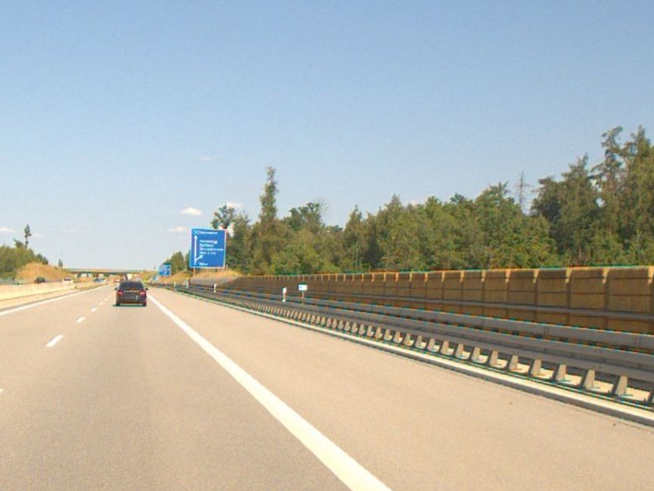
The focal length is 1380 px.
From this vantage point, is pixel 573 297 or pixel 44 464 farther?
pixel 573 297

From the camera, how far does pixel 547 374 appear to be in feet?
75.2

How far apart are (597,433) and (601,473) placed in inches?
126

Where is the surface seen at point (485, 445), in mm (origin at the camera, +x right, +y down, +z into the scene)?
(1488, 1803, 13294)

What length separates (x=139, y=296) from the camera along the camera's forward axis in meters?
76.2

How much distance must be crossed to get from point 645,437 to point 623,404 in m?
2.93

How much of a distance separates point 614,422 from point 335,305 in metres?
30.2

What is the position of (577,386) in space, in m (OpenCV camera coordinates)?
(3.48, 1.90, 19.87)

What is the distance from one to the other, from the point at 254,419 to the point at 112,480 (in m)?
5.04

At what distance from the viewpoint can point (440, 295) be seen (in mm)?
35672

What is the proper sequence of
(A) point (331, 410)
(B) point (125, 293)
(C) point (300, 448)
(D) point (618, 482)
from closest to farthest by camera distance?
(D) point (618, 482)
(C) point (300, 448)
(A) point (331, 410)
(B) point (125, 293)

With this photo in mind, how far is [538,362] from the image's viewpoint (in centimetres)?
2545

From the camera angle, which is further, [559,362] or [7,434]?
[559,362]

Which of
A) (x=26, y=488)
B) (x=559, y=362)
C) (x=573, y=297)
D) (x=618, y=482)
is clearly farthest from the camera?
(x=573, y=297)

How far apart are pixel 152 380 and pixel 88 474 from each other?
10.2 metres

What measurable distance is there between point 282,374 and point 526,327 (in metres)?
4.25

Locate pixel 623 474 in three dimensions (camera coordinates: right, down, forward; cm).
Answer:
(241, 178, 1161)

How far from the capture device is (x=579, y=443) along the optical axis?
1371cm

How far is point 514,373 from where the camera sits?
907 inches

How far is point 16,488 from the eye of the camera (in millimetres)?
9894

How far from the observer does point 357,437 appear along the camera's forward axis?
13.8 m

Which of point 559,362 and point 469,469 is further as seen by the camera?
point 559,362

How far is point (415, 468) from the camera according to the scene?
38.0 ft
